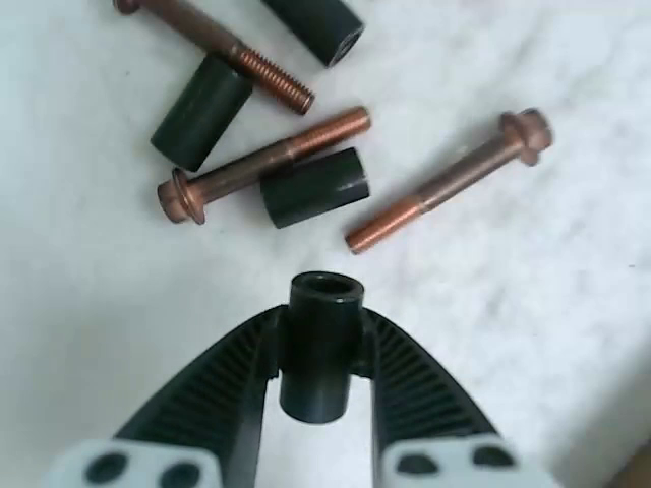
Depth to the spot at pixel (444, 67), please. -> 15.3 cm
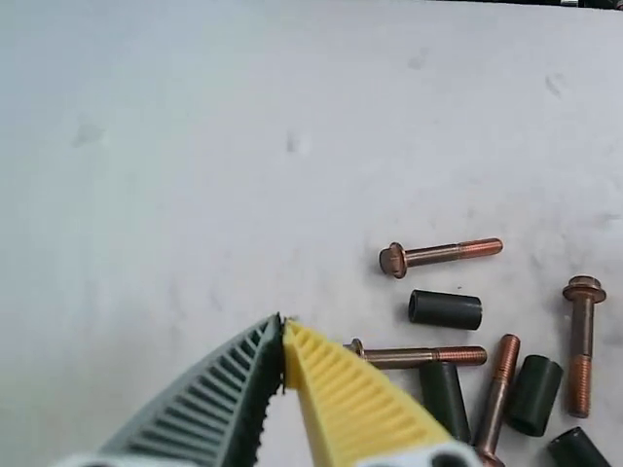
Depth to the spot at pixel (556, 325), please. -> 24.8 cm
